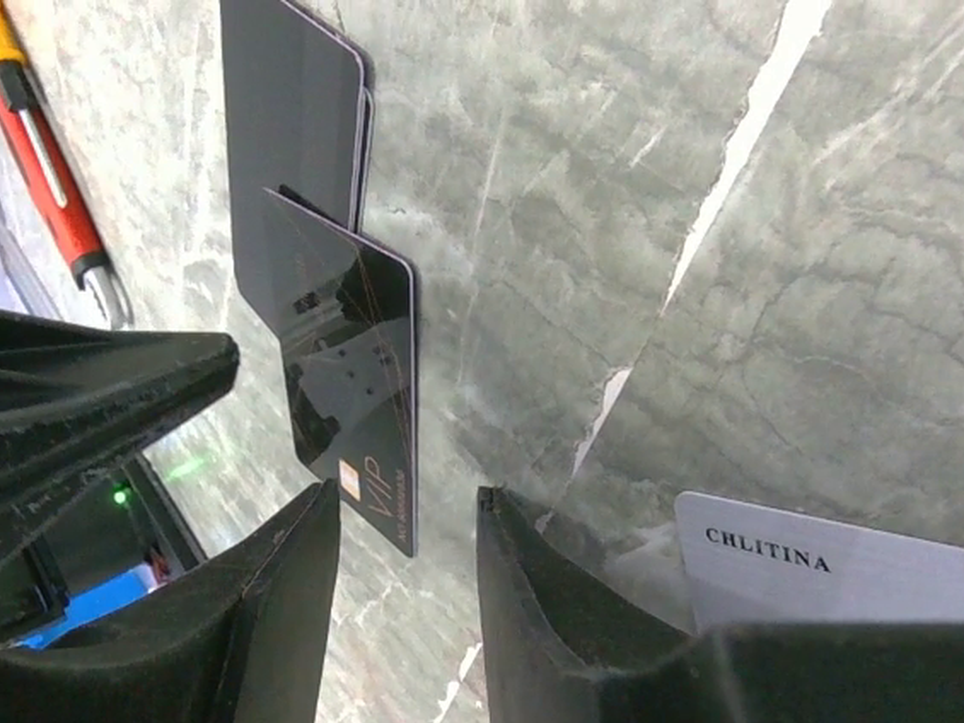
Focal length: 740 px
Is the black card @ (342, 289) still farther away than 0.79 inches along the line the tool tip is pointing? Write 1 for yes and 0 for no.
1
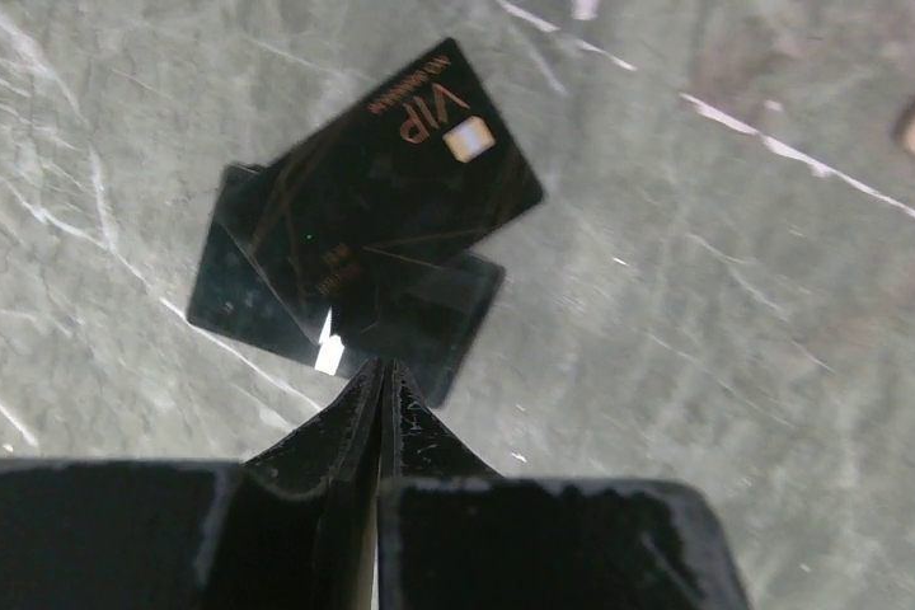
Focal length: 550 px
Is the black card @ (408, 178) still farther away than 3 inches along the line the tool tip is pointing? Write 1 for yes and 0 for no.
0
